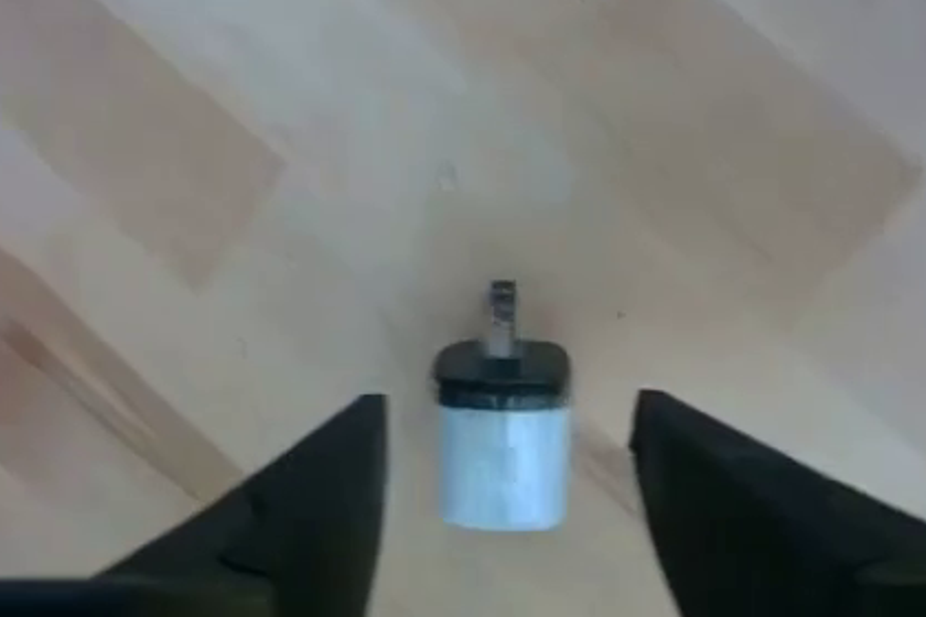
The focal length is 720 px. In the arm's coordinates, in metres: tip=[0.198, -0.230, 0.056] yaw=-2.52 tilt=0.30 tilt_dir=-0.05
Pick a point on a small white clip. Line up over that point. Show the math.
Small white clip: at (501, 444)
Where the gripper would land: (559, 369)
Error right in the picture ≈ -0.011 m
Error up in the picture ≈ -0.013 m
Picture right, in the arm's axes = (cos(yaw), sin(yaw)) = (cos(-2.52), sin(-2.52)) = (-0.813, -0.582)
Picture up, in the arm's axes = (-sin(yaw), cos(yaw)) = (0.582, -0.813)
Move = error right · picture right + error up · picture up = -0.011 · (-0.813, -0.582) + (-0.013) · (0.582, -0.813) = (0.001, 0.017) m
Target = tip + move = (0.198, -0.230) + (0.001, 0.017) = (0.199, -0.213) m
Distance to move = √(0.001² + 0.017²) = 0.017 m
Lined up to begin with (within 0.02 m)? 0.017 < 0.02, so yes
